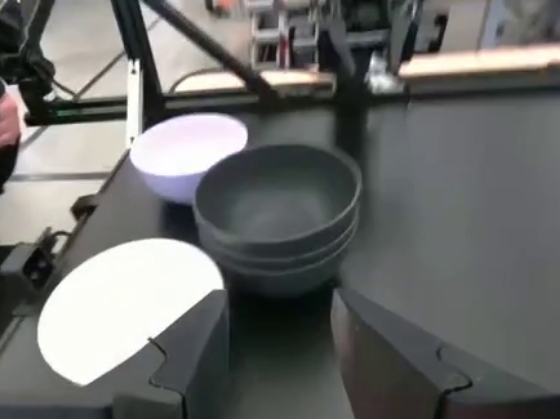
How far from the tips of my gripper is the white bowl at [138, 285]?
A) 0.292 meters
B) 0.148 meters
A
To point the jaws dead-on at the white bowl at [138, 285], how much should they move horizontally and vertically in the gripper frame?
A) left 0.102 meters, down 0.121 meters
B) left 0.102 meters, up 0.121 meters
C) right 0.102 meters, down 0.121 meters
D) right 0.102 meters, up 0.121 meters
A
